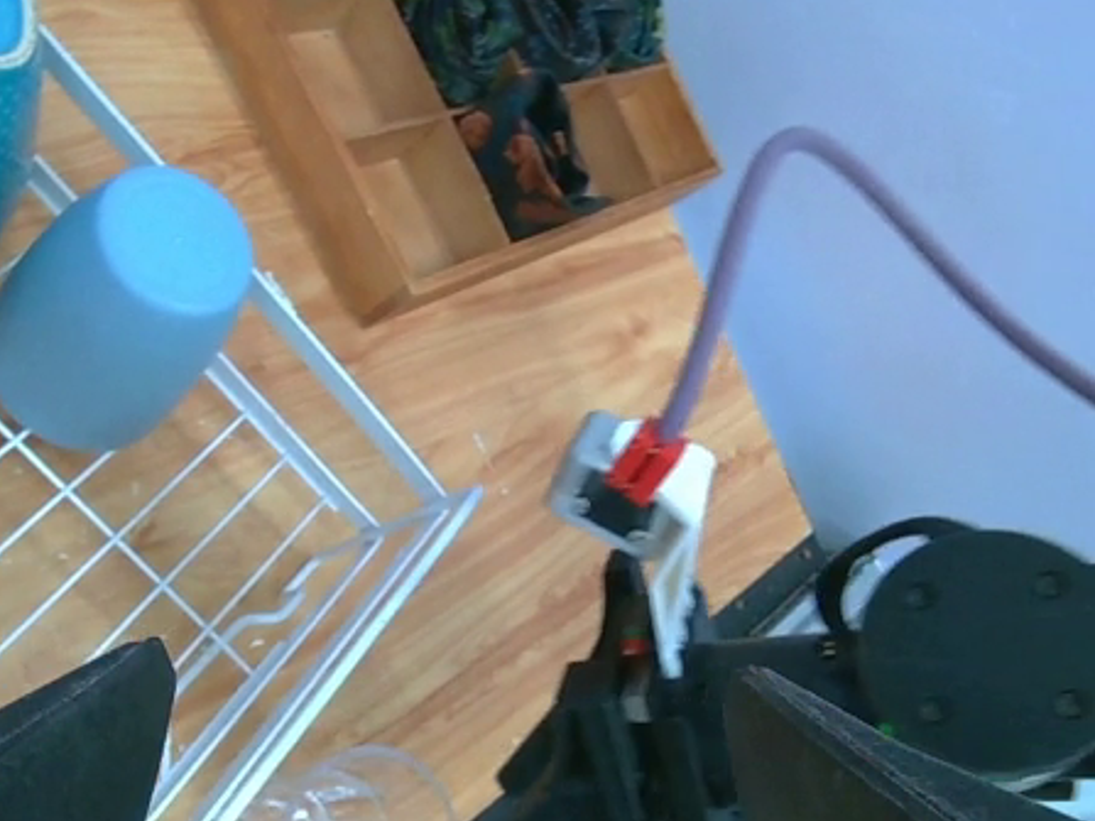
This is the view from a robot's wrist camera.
Operator: When you look at this picture and think about how far things are from the camera, which would you say is nearer, the wooden tray at (x=331, y=57) or the light blue tumbler at (x=109, y=319)?
[a] the light blue tumbler [b] the wooden tray
Robot: a
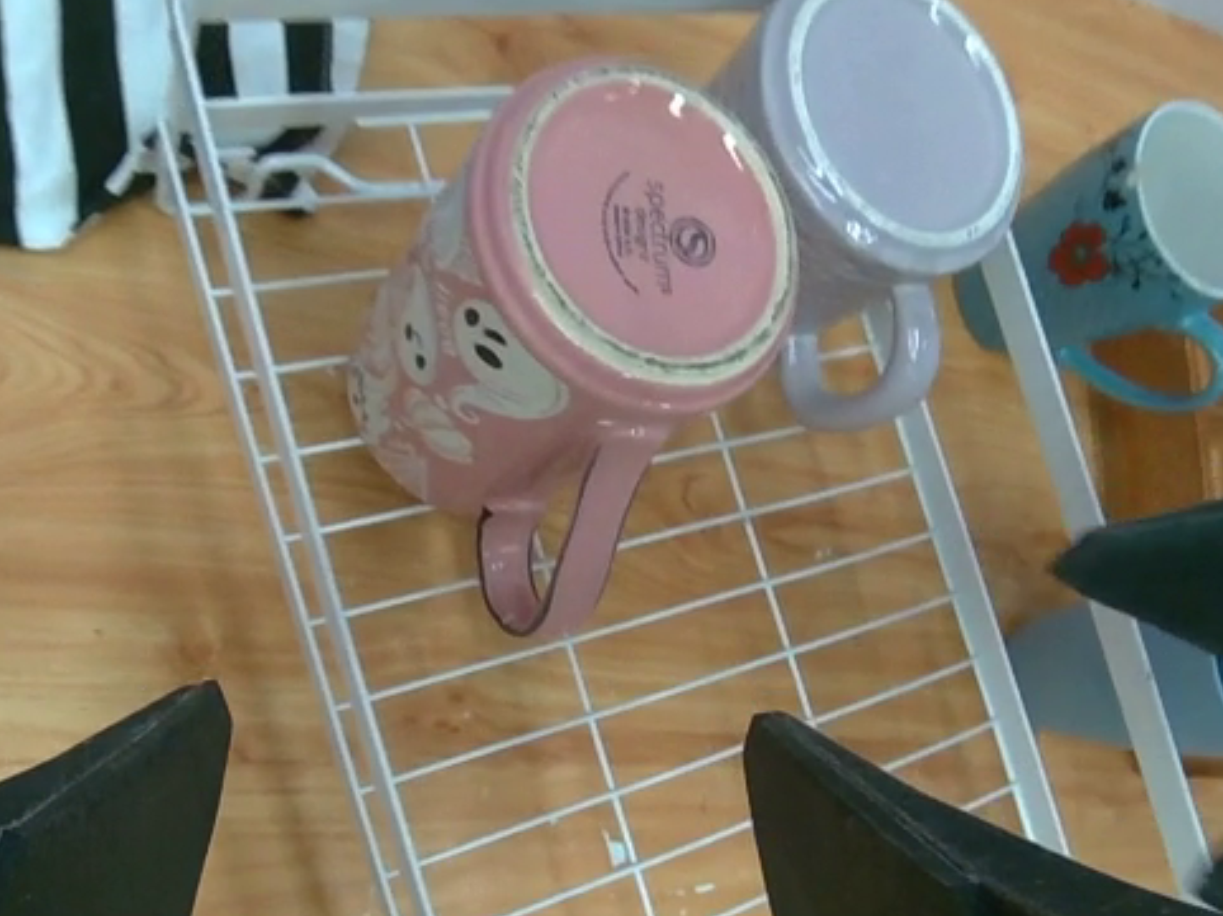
Operator: When you look at this picture and think about how far things are from the camera, which would you say is nearer, the dish rack at (x=549, y=790) or the mug at (x=587, y=295)?
[a] the dish rack [b] the mug
Robot: b
